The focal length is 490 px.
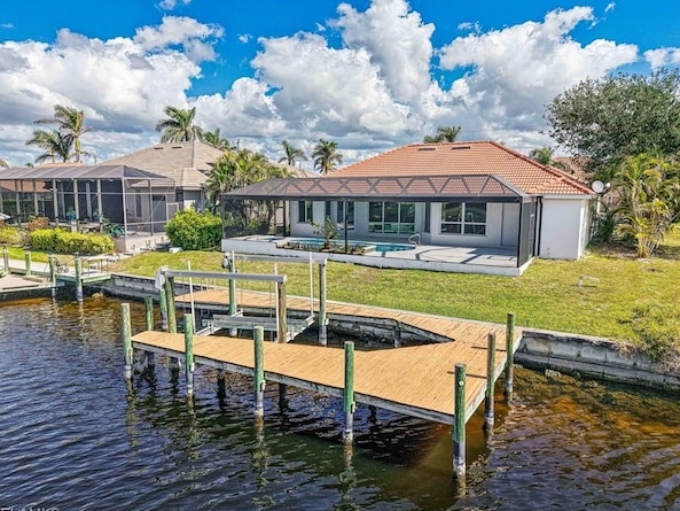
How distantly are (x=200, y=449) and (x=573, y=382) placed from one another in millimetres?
8662

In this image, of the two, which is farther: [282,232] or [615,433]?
[282,232]

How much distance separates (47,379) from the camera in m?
12.2

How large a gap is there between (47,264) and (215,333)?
14.1m

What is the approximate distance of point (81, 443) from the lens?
9311 mm

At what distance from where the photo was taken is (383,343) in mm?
14794

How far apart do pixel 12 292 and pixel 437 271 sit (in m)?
17.4

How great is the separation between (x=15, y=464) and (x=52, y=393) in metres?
2.98

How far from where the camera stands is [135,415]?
10.5 meters

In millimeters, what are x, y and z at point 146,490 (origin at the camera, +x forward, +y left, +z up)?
(7970, 3129, -3795)

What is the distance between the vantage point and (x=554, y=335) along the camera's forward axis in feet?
41.7

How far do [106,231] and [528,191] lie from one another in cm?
2224

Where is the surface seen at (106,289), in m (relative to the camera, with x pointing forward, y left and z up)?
(22.04, 10.45, -1.53)

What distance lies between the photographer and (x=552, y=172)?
76.5 feet

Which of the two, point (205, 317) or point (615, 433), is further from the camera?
point (205, 317)

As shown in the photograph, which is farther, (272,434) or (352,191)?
(352,191)

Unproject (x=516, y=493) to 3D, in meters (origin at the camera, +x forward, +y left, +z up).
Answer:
(7.88, -2.82, -3.78)

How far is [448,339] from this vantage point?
12.6 m

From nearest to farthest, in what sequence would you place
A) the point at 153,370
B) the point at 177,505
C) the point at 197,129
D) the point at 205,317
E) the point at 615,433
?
the point at 177,505 → the point at 615,433 → the point at 153,370 → the point at 205,317 → the point at 197,129

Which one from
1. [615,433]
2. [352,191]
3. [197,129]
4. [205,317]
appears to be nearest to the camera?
[615,433]

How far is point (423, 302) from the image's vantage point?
16.2 meters

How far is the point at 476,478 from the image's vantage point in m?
8.24

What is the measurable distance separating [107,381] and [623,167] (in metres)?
22.8
